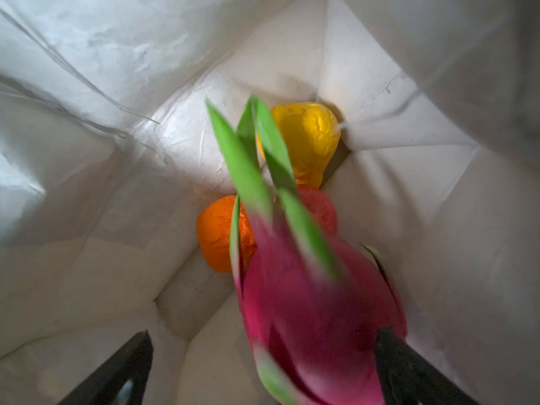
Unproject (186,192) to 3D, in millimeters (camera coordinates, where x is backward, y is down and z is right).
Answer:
(-213, -8, -80)

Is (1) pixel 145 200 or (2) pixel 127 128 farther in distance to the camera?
(1) pixel 145 200

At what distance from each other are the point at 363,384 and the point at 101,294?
225 mm

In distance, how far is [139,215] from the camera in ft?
0.664

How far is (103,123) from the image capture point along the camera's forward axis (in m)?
0.143

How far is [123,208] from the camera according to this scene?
192 mm

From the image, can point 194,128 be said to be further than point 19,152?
Yes

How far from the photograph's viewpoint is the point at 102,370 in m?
0.066

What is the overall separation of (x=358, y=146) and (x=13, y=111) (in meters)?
0.235

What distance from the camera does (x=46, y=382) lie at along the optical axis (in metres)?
0.152

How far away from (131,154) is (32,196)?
0.233ft

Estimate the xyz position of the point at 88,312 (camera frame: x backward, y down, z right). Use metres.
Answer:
(-0.196, 0.094, -0.166)

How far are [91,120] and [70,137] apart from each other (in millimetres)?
15

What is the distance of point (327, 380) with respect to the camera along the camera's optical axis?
0.090 meters

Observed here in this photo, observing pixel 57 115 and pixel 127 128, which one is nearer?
pixel 57 115

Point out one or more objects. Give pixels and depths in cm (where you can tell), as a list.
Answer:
- yellow fruit [308,140]: 17.4 cm
- red apple [322,210]
- pink dragon fruit [312,308]

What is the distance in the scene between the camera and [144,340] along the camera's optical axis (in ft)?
0.272

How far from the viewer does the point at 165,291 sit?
0.825ft
